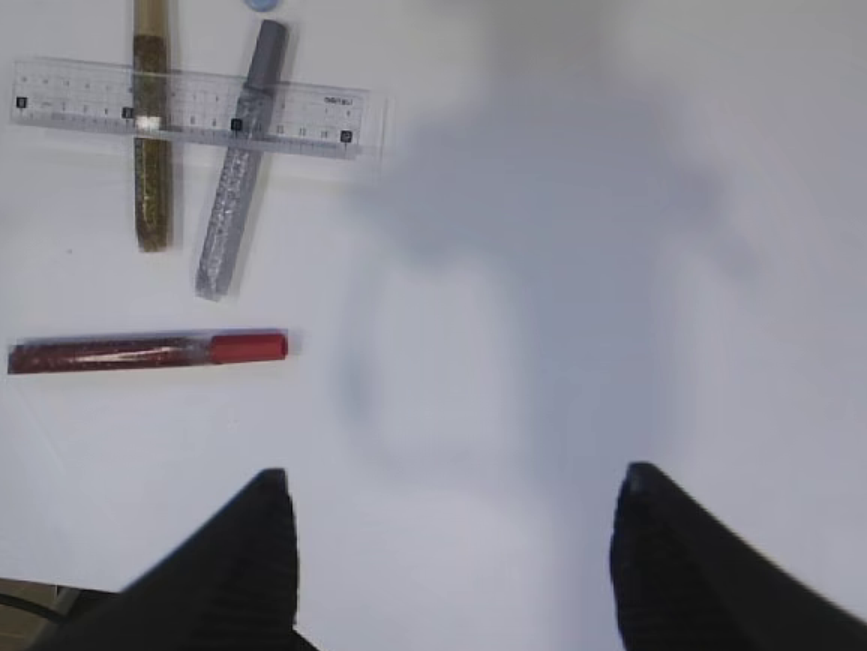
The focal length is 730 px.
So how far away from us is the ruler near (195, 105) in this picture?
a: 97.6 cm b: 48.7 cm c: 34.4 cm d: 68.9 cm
c
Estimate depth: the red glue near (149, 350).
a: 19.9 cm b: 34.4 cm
b
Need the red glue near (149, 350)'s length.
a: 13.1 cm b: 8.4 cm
a
